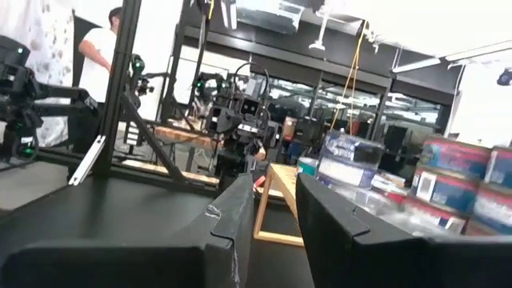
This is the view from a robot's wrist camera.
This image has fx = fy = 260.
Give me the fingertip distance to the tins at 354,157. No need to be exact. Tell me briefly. Distance from the claw tips to the tins at 354,157 is estimated at 29cm.
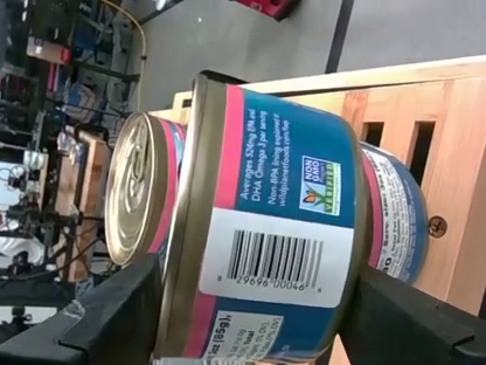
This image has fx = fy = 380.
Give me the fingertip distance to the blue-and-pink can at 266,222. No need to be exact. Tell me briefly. Distance from the claw tips to the blue-and-pink can at 266,222 is estimated at 3cm.
